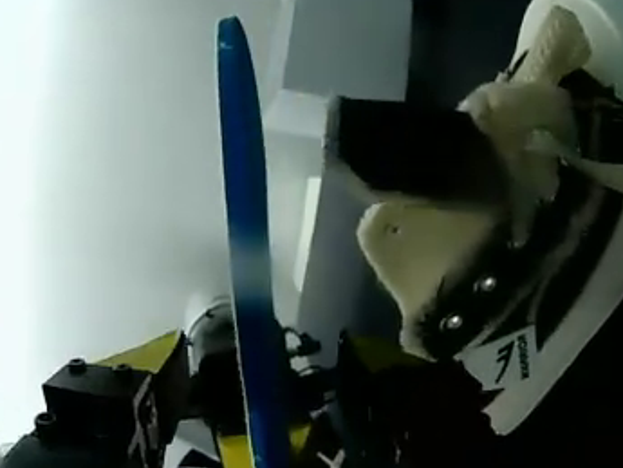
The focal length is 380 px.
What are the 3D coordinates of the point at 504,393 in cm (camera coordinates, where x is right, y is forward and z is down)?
(9.4, 15.6, 7.7)

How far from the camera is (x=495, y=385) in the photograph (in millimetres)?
153

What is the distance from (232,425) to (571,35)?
0.230 meters

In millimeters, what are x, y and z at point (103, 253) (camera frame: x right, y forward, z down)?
(-871, 1446, 98)

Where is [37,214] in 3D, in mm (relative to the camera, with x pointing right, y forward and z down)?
(-1208, 1376, -65)

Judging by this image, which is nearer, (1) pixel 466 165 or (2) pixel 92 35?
(1) pixel 466 165

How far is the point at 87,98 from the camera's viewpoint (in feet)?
4.422

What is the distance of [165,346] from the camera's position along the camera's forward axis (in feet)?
0.324

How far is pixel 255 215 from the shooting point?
0.092 metres

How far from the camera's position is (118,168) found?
1411mm

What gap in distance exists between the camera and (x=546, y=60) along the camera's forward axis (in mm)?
104

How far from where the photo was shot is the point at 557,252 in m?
0.121

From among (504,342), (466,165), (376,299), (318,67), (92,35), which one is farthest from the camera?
(92,35)

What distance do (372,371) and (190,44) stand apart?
1.615m

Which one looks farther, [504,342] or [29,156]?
[29,156]

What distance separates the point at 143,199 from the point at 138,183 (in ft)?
0.233

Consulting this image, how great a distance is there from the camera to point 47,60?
128.8 cm

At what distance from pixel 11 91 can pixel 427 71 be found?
1831 millimetres

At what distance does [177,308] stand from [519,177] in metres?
1.588

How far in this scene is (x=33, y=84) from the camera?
1.293m

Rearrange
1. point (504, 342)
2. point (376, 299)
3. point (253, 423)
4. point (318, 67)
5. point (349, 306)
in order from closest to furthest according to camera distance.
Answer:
point (253, 423) → point (504, 342) → point (318, 67) → point (376, 299) → point (349, 306)

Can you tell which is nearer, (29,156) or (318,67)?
(318,67)

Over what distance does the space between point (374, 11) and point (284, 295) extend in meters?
1.393
